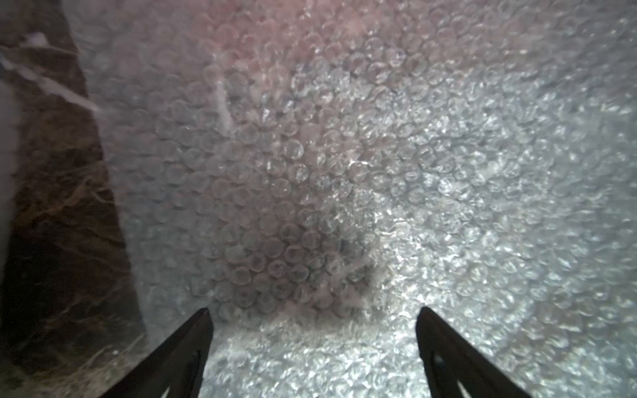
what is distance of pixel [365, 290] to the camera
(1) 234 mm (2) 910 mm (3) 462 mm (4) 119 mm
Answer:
4
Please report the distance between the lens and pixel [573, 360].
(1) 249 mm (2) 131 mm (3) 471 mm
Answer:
2
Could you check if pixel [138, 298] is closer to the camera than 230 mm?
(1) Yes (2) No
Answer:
1
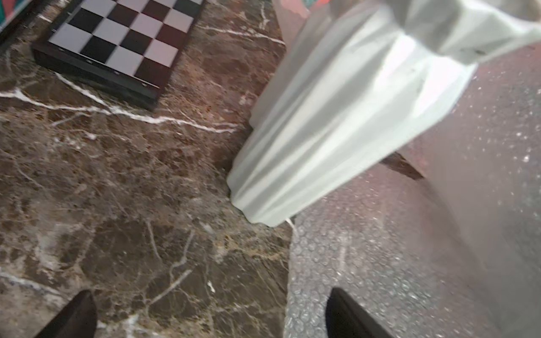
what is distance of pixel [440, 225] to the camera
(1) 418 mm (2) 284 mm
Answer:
1
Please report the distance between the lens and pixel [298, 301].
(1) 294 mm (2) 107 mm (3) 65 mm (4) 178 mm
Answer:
1
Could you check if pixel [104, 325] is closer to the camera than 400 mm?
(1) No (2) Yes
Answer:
2
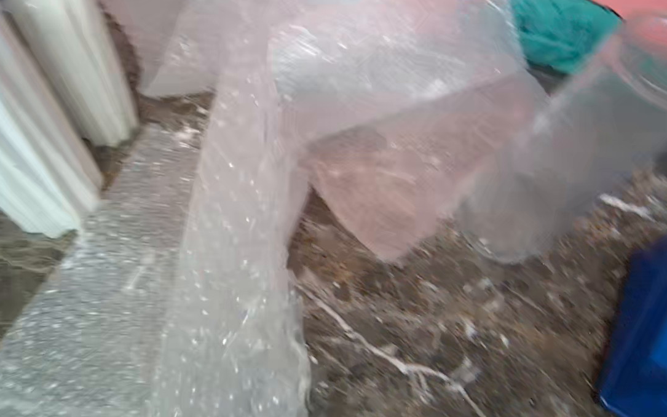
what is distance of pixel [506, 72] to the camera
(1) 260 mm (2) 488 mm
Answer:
2
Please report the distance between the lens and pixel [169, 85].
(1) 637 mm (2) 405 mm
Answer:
2
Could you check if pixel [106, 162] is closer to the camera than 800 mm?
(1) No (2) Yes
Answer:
2
